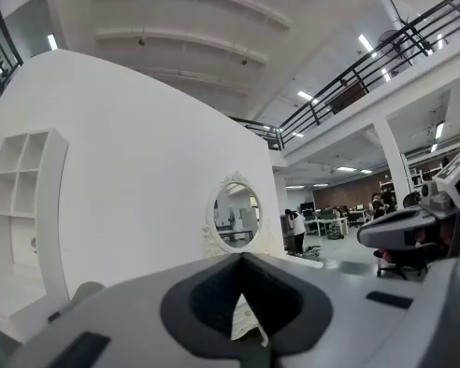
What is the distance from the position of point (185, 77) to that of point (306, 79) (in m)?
4.397

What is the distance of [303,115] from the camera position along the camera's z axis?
342.5 centimetres

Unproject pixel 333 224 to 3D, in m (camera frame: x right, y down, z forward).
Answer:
(4.393, 1.745, 5.032)

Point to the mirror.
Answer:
[234,216]

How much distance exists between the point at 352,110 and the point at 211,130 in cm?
280.1

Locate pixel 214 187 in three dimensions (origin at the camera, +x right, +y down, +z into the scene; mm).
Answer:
(-132, 28, 1197)

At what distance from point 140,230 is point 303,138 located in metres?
3.803

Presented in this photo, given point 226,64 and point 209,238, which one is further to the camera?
point 226,64

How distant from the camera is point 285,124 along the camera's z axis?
3.982 m

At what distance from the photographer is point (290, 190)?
19.667 feet

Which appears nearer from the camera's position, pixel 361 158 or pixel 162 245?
pixel 162 245

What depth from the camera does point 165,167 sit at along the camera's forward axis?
3.576 feet

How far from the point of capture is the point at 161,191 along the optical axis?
40.84 inches

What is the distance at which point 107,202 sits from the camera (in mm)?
869

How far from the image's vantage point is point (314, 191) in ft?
21.580

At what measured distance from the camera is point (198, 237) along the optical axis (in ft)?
3.460

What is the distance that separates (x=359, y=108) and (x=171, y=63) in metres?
5.215
